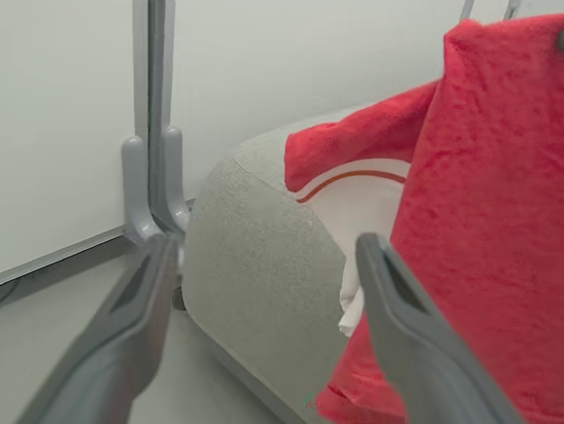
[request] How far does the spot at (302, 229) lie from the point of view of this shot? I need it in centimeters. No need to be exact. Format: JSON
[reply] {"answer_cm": 45}
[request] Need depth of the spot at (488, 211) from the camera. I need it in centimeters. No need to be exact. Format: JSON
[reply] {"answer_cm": 21}
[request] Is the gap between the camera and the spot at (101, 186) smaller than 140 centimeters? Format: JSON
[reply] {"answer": true}
